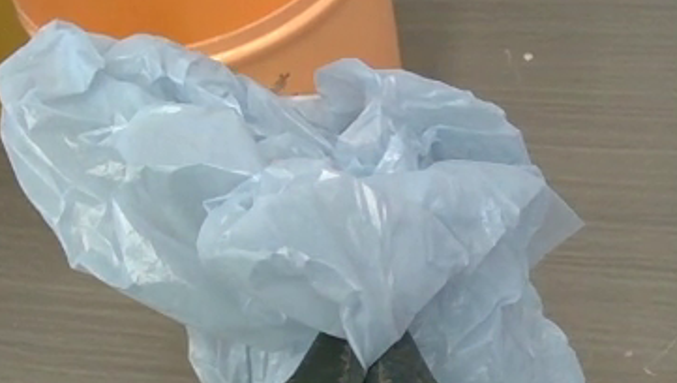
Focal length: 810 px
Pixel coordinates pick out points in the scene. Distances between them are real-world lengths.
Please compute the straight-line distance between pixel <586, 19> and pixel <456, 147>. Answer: 59.3 cm.
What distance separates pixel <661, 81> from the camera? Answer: 66.6 cm.
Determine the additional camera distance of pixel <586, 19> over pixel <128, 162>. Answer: 57.7 cm.
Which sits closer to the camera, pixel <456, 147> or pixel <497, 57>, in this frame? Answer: Pixel <456, 147>.
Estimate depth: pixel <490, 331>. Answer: 14.7 cm.
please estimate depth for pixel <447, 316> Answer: 14.1 cm.
